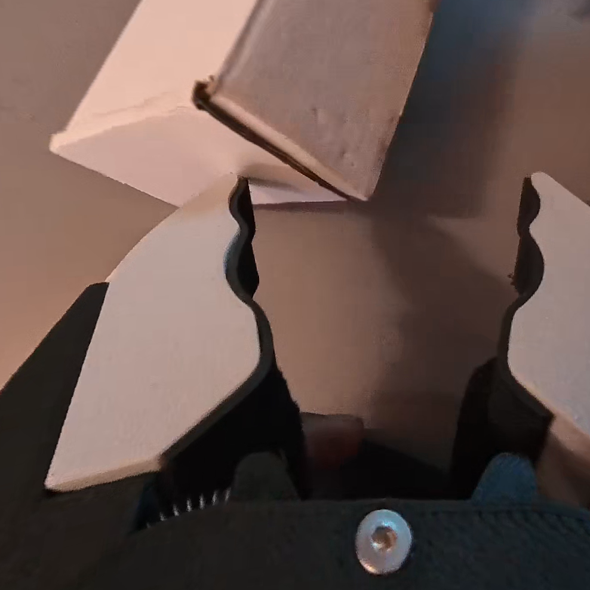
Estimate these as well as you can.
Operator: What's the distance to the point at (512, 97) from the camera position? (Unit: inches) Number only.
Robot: 7.6
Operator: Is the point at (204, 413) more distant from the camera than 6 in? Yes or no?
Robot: no
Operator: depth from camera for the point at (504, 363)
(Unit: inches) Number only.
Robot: 2.8
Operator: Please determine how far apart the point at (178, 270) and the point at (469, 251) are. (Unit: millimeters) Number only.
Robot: 130
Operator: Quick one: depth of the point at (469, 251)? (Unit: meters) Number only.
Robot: 0.187
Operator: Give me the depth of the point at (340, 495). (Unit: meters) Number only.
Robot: 0.181
